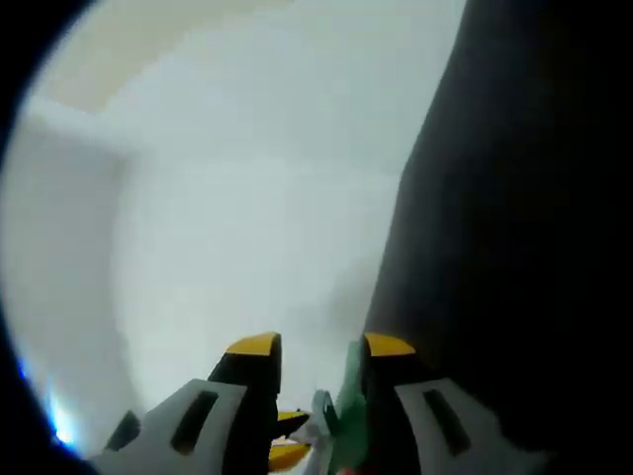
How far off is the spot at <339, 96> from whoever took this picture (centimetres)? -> 27.7
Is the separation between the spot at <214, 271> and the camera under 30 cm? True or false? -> False.
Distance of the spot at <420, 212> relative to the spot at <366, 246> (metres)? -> 0.369
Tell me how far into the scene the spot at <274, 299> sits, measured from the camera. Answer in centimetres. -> 65.4
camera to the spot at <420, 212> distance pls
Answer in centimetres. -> 23.1
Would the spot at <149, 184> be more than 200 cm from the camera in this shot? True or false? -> False.
